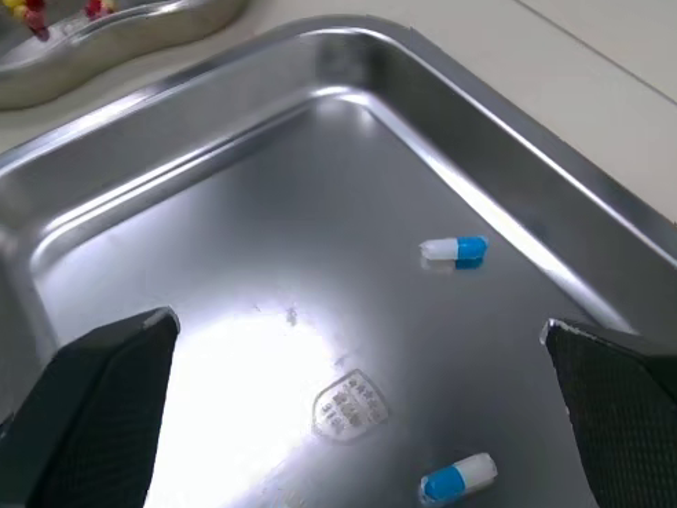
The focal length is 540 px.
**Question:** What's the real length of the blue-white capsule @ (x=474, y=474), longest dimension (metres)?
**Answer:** 0.024

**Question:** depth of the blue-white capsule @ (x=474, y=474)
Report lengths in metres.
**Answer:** 0.159

